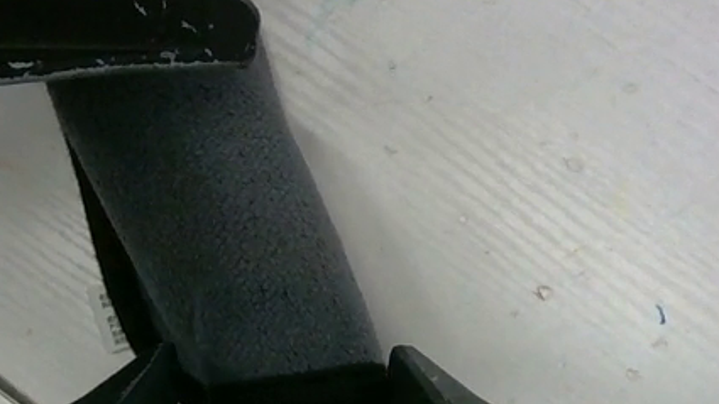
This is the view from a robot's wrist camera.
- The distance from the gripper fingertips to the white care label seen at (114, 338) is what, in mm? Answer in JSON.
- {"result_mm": 73}
